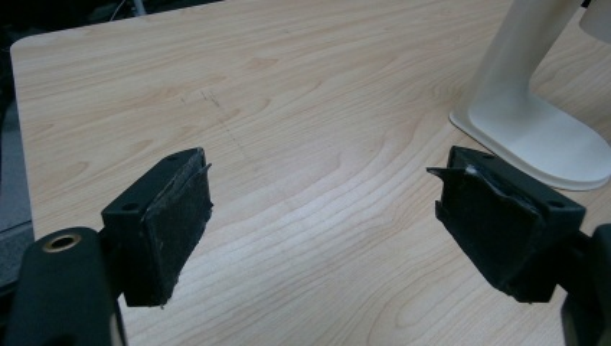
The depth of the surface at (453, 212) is 10 cm.
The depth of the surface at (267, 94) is 32 cm.
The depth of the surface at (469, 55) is 40 cm.
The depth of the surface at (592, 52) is 42 cm.
